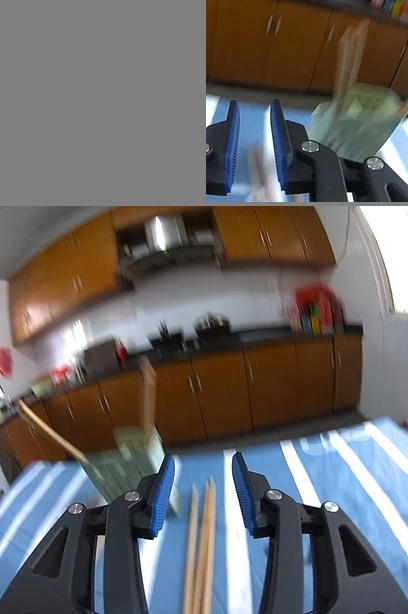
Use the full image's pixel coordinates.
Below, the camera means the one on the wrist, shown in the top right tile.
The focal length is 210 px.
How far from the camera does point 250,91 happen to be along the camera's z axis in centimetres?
158.3

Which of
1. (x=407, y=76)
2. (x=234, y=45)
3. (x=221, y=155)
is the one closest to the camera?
(x=221, y=155)

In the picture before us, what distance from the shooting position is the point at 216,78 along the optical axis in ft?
4.757

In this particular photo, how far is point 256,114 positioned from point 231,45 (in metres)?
1.060

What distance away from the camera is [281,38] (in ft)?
4.559

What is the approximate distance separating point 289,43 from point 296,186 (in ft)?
4.671

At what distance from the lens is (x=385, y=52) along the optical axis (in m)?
1.685

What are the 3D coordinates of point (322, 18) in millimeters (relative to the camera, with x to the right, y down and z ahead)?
(121, -550, 1382)

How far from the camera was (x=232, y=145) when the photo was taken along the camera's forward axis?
3.24 inches

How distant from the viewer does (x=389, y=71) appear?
1.811 m

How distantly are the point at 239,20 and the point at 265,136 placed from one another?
1.083 metres

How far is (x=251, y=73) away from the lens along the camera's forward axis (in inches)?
58.75

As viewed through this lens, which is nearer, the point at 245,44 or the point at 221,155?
the point at 221,155

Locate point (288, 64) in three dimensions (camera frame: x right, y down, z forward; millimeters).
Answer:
(-132, -266, 1525)

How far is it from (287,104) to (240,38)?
59.1cm

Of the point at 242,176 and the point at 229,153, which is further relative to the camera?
the point at 242,176

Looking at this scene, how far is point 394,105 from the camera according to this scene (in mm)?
333

